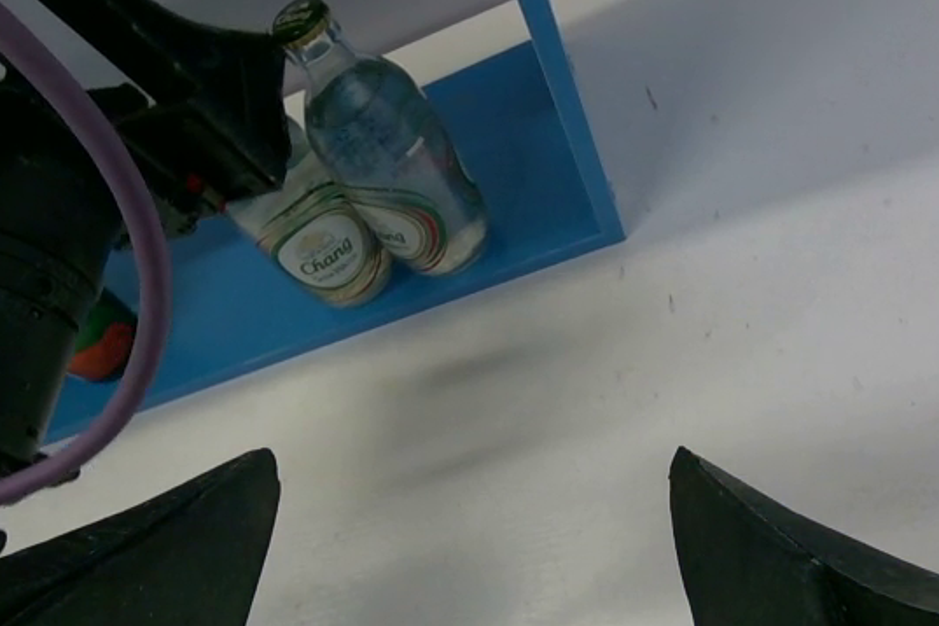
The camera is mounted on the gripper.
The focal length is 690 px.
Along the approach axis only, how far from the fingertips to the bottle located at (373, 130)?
22.2 centimetres
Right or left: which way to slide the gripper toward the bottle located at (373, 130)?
left
